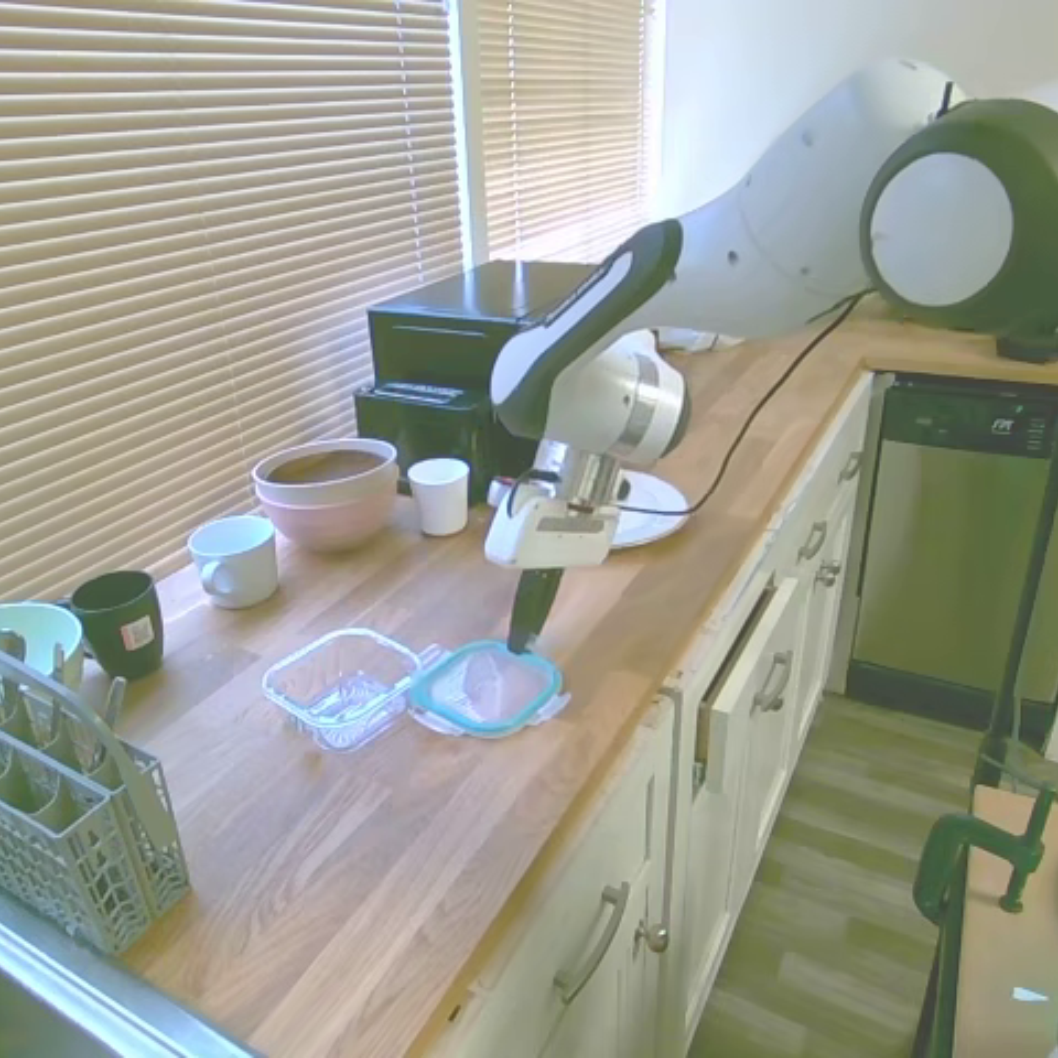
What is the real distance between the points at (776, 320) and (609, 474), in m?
0.302
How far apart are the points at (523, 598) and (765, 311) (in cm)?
42.0
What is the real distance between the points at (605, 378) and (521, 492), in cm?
14.2
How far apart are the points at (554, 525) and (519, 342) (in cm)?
20.5
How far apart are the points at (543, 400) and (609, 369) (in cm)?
6.7
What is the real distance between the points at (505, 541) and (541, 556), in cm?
5.8
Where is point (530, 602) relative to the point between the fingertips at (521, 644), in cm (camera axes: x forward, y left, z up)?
-2.5, -0.8, 4.7
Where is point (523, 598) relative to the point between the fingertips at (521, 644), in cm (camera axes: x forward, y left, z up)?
-2.1, -0.1, 5.1
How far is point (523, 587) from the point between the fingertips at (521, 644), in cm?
6.7
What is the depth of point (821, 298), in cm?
55.3
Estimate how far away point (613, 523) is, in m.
0.954
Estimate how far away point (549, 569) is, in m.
0.898
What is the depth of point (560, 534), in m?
0.878
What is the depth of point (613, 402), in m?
0.741
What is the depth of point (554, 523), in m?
0.865
